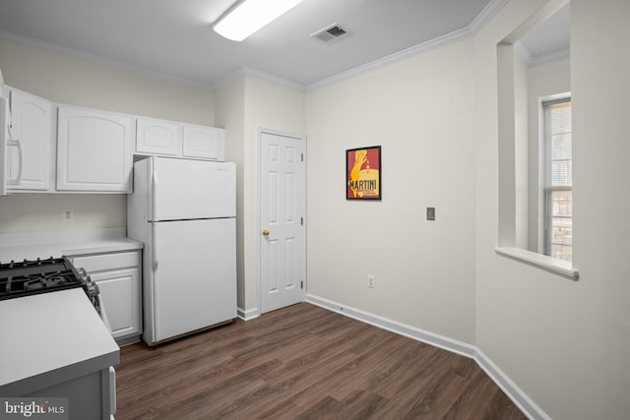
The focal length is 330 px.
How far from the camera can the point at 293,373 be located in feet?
7.95

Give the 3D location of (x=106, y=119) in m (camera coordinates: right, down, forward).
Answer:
(-1.85, -0.81, 2.93)

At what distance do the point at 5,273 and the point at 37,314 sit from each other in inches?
33.8

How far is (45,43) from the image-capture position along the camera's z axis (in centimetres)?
282

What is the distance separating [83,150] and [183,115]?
3.85ft

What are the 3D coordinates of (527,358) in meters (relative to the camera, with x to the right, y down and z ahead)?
(1.29, 0.91, 2.01)

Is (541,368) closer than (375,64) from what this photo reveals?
Yes

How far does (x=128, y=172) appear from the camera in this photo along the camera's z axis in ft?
10.1

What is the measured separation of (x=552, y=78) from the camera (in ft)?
9.93

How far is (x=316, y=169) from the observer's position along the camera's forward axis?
12.8 ft

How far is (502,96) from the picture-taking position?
91.4 inches

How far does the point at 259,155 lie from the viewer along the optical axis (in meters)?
3.55

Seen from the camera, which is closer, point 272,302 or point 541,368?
point 541,368

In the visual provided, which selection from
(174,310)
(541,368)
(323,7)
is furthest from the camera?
(174,310)

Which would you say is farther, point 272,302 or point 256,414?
point 272,302

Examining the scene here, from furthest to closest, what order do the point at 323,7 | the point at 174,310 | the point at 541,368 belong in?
1. the point at 174,310
2. the point at 323,7
3. the point at 541,368

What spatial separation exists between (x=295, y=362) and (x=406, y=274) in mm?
1259

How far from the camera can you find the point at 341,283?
366cm

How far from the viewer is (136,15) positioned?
7.92ft

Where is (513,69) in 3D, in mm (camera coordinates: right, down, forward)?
(1389, -986, 2311)

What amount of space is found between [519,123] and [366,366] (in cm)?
249

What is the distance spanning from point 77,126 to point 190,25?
1290 millimetres

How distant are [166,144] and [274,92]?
4.16ft
